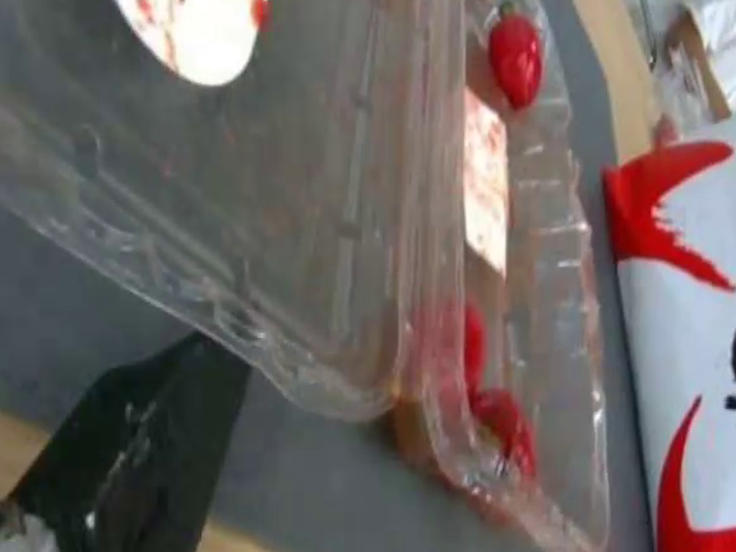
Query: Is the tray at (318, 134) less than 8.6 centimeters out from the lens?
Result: no
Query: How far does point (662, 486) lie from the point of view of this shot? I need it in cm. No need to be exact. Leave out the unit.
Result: 32
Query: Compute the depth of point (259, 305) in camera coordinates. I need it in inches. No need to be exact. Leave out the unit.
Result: 6
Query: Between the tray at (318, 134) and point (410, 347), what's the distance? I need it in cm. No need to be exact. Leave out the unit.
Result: 6
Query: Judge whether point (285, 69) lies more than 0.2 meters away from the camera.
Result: no
